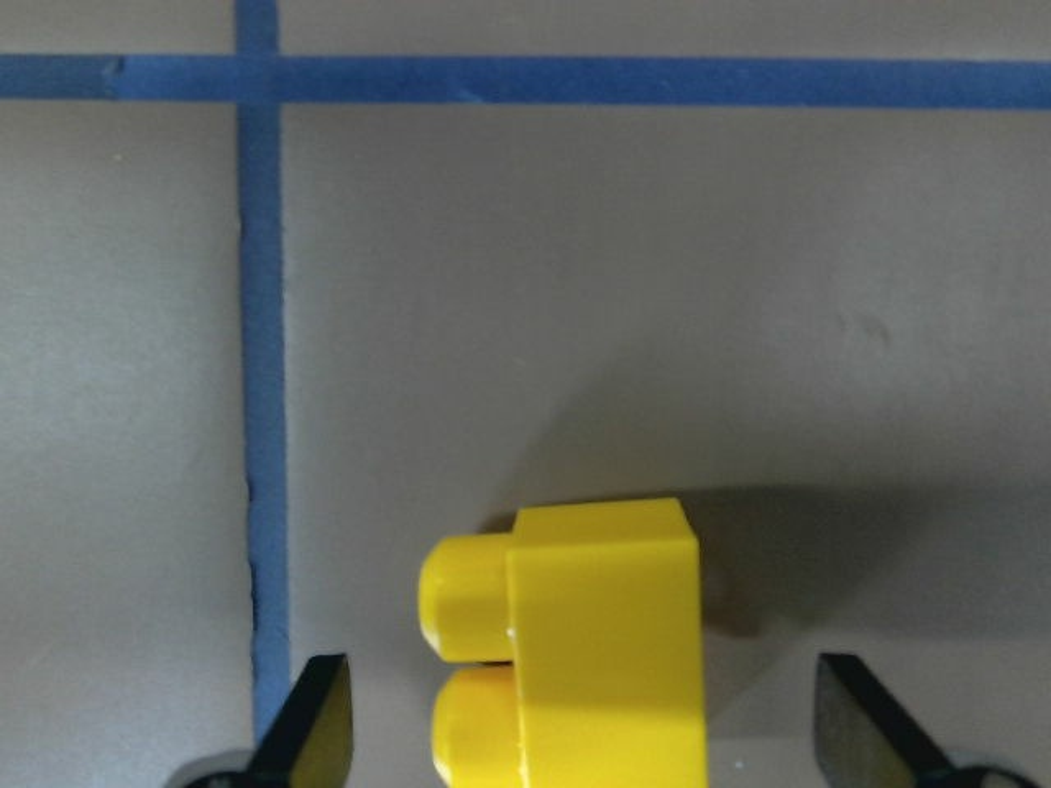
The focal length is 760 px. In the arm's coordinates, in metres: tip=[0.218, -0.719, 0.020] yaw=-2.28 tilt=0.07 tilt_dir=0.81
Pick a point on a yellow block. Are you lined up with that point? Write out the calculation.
Yellow block: at (567, 649)
Going straight down, the gripper lands at: (588, 670)
Offset right in the image: about -0.004 m
Offset up in the image: about 0.009 m
Image right, in the arm's axes = (cos(yaw), sin(yaw)) = (cos(-2.28), sin(-2.28)) = (-0.651, -0.759)
Image up, in the arm's axes = (-sin(yaw), cos(yaw)) = (0.759, -0.651)
Move = offset right * image right + offset up * image up = -0.004 * (-0.651, -0.759) + 0.009 * (0.759, -0.651) = (0.009, -0.003) m
Target = tip + move = (0.218, -0.719) + (0.009, -0.003) = (0.227, -0.722) m
Length of the move = sqrt(0.009^2 + (-0.003)^2) = 0.009 m
Lined up (within 0.02 m)? 0.009 < 0.02, so yes
